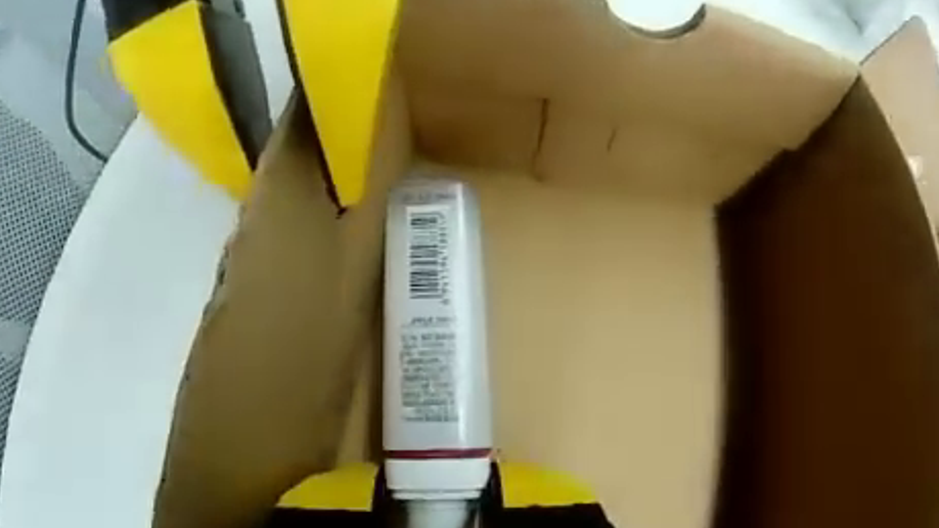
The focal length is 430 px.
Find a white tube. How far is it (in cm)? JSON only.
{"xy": [438, 445], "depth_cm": 10.2}
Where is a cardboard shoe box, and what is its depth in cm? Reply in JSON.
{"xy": [739, 308], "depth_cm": 13.4}
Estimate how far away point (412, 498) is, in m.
0.097
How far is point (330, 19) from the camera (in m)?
0.064
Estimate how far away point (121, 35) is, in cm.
6.0
